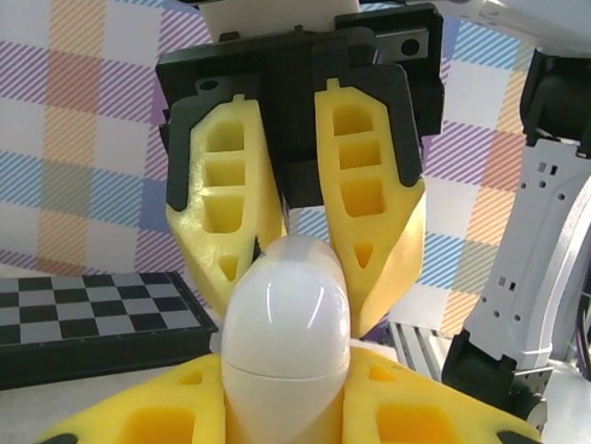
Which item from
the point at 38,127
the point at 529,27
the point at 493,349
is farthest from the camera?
the point at 38,127

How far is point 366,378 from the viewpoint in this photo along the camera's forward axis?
0.254 ft

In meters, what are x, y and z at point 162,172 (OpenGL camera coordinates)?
(-0.216, 0.081, -0.763)

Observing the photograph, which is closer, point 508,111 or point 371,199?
point 371,199

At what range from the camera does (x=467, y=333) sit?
460 mm

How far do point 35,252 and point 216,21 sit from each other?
790mm

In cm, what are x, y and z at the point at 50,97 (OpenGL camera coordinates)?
(-39.5, 20.1, -74.0)

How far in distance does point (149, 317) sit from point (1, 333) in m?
0.160

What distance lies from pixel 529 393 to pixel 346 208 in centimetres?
38.8

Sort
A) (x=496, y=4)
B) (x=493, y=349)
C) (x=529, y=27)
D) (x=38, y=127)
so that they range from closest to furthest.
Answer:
(x=496, y=4)
(x=529, y=27)
(x=493, y=349)
(x=38, y=127)

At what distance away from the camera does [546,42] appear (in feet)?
1.078

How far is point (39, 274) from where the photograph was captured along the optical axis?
2.375ft

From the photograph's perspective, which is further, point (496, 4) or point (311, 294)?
point (496, 4)

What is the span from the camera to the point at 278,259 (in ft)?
0.269

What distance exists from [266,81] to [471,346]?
0.381 m

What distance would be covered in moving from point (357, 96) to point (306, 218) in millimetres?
639

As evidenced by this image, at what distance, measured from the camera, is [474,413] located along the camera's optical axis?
68 mm

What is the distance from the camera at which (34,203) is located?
78.9 centimetres

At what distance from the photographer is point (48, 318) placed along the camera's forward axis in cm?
54.2

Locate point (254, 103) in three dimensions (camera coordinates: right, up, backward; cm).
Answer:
(-1.2, 3.4, -13.6)

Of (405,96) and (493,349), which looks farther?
(493,349)

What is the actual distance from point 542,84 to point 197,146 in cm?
36.5

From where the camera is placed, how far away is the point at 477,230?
75.8 cm
